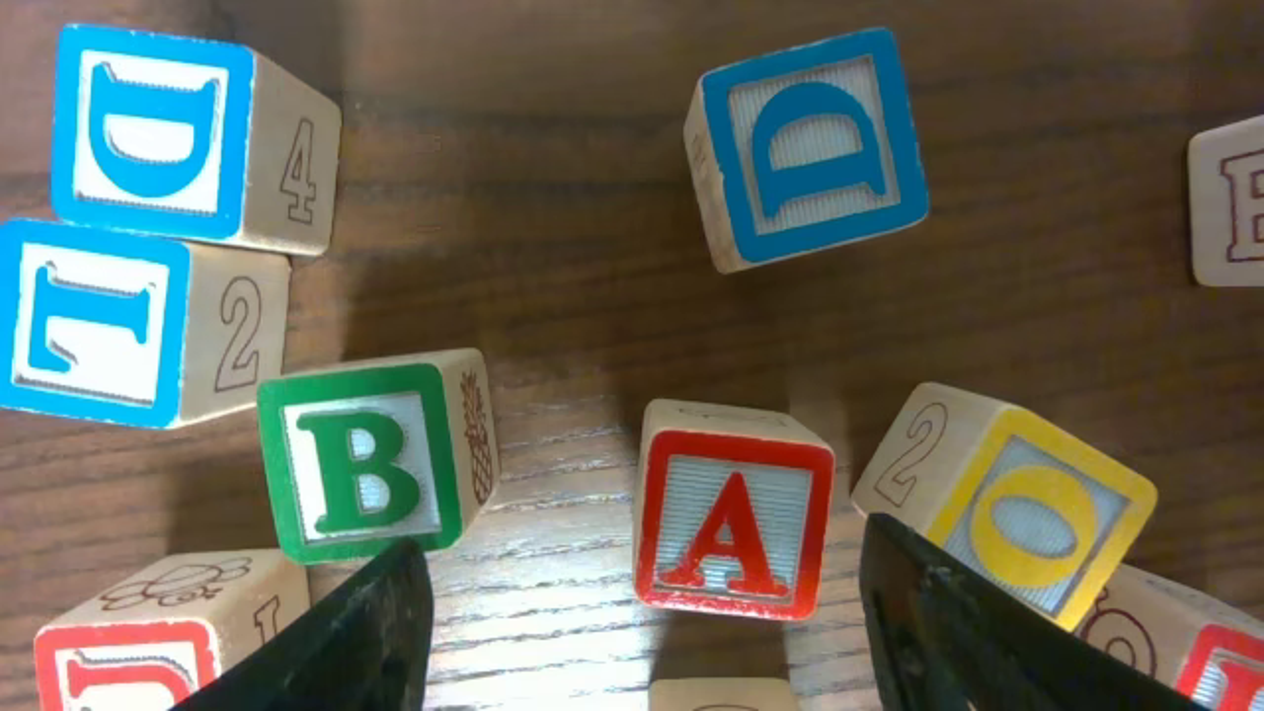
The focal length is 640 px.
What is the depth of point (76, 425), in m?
0.132
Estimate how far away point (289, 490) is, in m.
0.101
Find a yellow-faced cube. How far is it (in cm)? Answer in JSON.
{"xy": [1016, 496], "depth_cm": 10.0}
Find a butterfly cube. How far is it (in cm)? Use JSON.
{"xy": [139, 648], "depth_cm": 10.3}
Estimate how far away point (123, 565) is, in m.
0.134
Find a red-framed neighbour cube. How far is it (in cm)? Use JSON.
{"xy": [735, 486], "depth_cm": 10.0}
